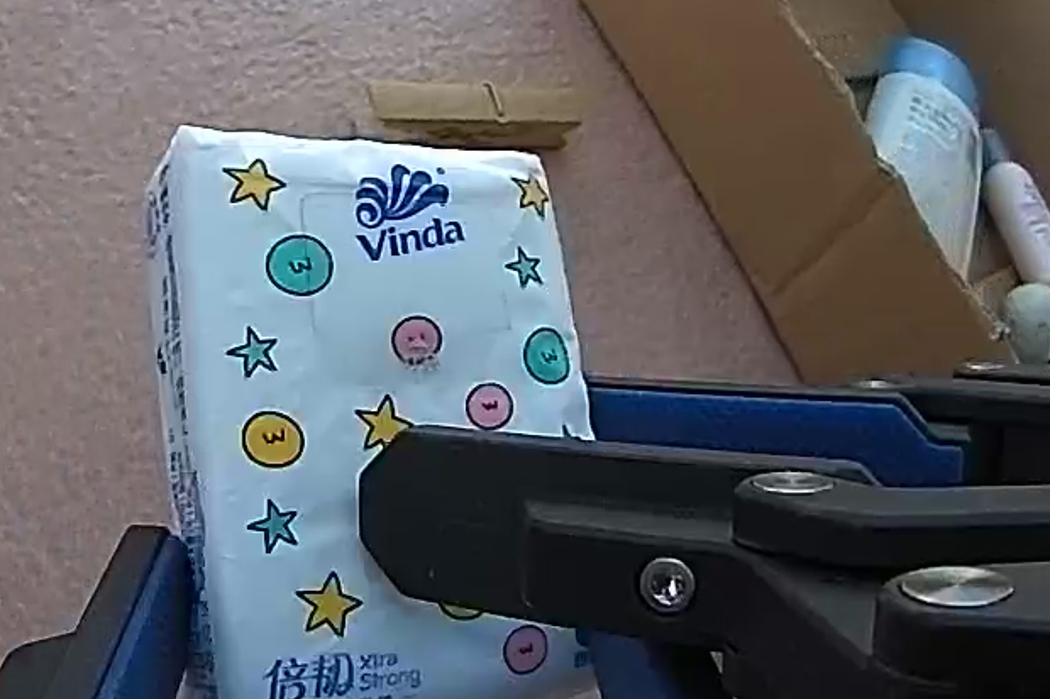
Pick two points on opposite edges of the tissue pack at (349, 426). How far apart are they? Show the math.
True size ≈ 5.1 cm
Opposite edges: (166, 445), (587, 402)
Apparent size = √((587 - 166)² + (445 - 402)²) = 423 px
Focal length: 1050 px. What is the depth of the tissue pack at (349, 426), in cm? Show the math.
Distance from the camera = focal length · true size / apparent size = 1050 · 5.1 / 423 = 12.7 cm
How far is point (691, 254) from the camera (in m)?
0.276
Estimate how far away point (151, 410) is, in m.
0.205
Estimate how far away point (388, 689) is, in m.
0.110
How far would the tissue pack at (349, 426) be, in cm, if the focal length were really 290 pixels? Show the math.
Distance from the camera = focal length · true size / apparent size = 290 · 5.1 / 423 = 3.5 cm
